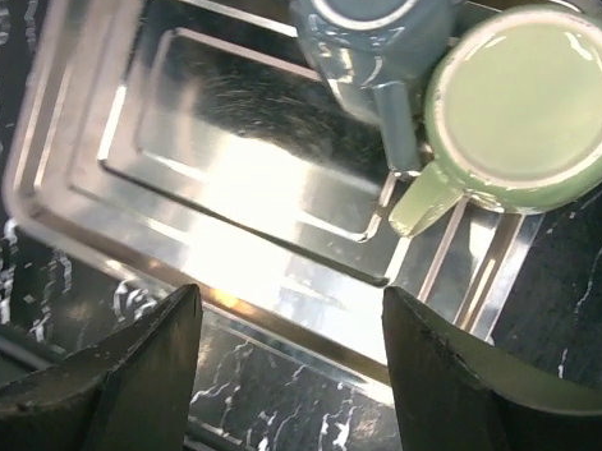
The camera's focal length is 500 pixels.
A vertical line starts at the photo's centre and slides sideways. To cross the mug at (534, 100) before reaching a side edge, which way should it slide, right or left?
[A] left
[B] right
[B]
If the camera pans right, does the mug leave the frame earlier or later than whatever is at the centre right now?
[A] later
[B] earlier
[A]
